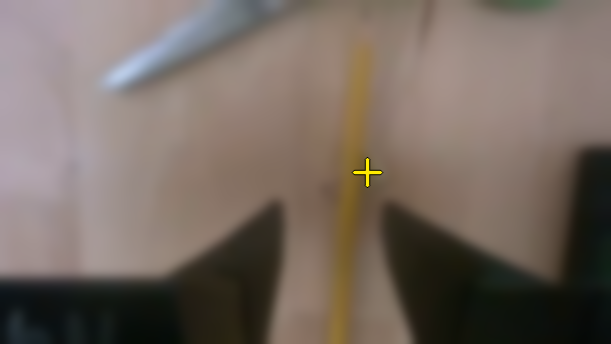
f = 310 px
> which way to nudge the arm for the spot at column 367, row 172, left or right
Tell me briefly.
Right!
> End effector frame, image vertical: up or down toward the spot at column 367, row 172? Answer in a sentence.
The gripper should go up.
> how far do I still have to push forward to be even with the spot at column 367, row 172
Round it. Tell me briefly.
0.02m from the fingertips.
